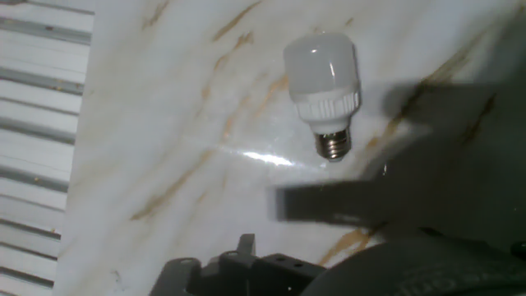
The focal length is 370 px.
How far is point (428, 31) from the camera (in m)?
0.282
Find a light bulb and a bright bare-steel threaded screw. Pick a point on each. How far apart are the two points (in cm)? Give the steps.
Light bulb: pixel (318, 56), depth ≈ 24.4 cm
Bright bare-steel threaded screw: pixel (333, 143), depth ≈ 27.1 cm
Offset across the image ≈ 5.9 cm
Depth offset = 27.1 - 24.4 = 2.7 cm
Total distance = √(offset across the image² + depth offset²) = √(5.9² + 2.7²) = 6.5 cm
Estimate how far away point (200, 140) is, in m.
0.312
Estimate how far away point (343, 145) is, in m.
0.274
